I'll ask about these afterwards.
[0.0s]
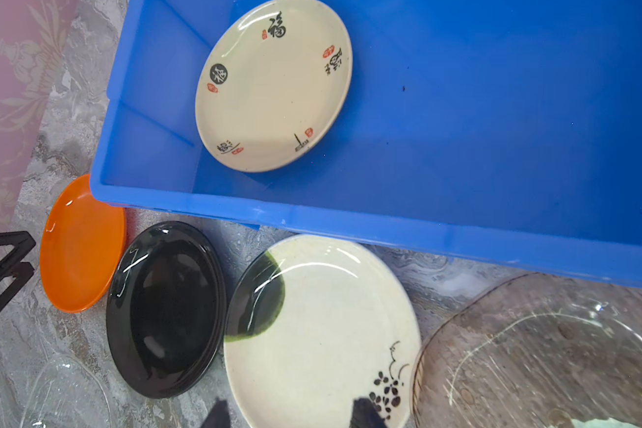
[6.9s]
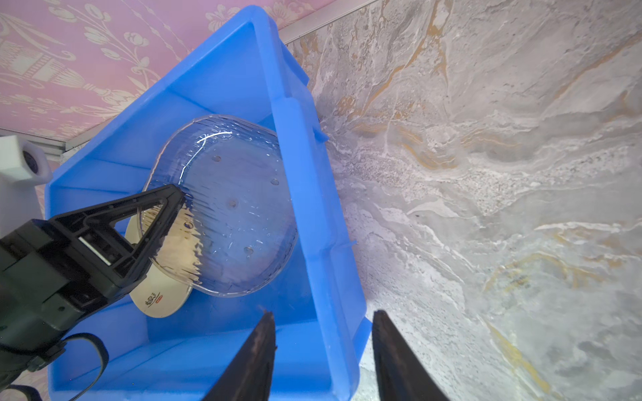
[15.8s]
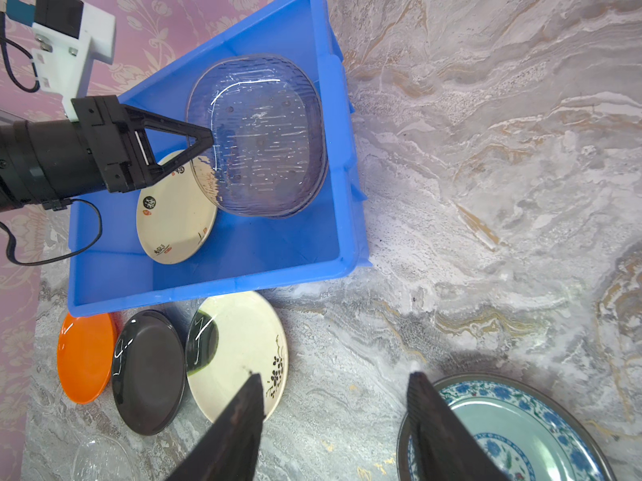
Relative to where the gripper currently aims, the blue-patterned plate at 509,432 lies 14cm right and 15cm down.
